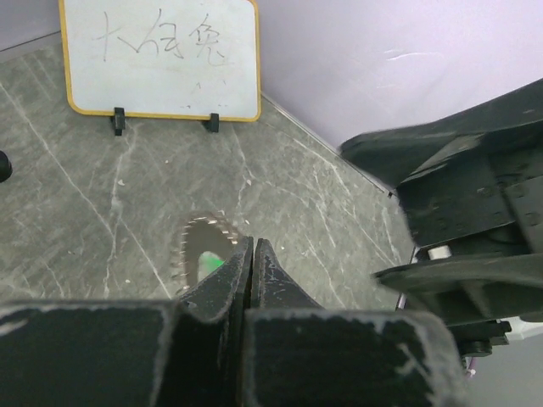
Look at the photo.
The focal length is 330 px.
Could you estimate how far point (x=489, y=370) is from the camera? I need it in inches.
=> 21.7 inches.
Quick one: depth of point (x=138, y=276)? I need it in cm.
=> 40.8 centimeters.
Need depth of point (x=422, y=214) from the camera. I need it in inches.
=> 7.3 inches.
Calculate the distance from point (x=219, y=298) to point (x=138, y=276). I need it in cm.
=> 36.6 centimeters.
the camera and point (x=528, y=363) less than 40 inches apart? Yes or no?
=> Yes.
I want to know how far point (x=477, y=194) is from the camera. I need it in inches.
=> 6.8 inches.
